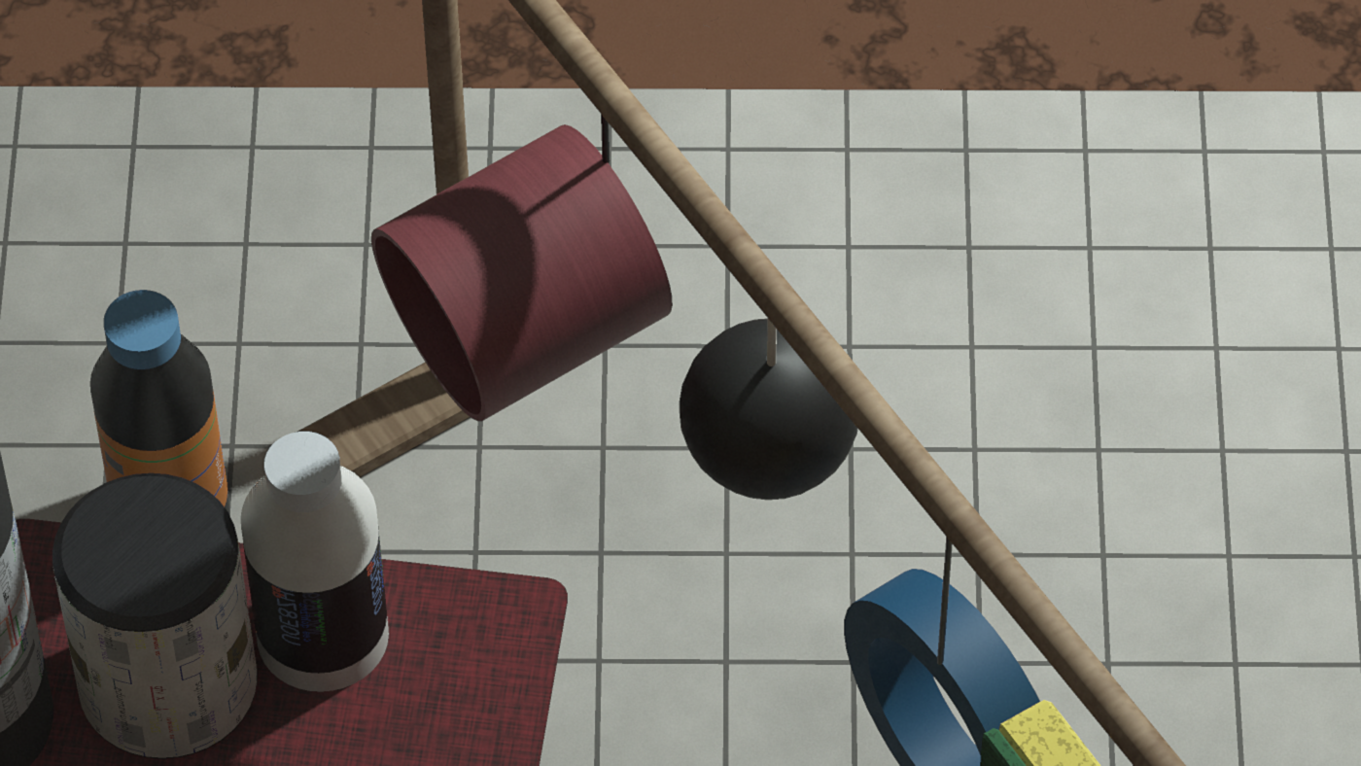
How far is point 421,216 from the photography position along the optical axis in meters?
1.908

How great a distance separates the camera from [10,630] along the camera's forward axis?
2027 millimetres

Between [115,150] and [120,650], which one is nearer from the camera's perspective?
[120,650]

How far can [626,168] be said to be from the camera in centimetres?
227.8

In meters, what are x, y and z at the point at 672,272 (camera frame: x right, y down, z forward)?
(-0.004, -0.048, 2.247)

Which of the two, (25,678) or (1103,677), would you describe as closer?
(1103,677)

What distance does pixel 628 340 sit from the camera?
7.306 feet

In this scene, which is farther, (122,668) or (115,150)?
(115,150)

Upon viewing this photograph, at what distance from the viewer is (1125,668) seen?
7.002 feet

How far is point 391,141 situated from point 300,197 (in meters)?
0.050

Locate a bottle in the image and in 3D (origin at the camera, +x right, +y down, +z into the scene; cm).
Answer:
[156,397], at (-21.2, 0.6, 207.2)

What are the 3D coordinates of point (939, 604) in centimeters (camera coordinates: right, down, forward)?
(9.4, 8.1, 186.9)

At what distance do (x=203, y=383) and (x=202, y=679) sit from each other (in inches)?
4.79

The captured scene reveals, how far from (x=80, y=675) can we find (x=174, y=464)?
95mm

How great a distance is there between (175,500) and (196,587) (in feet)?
0.139

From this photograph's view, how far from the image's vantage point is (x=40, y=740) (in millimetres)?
2107

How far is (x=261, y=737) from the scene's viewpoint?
6.942 ft

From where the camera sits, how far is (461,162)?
2.069m
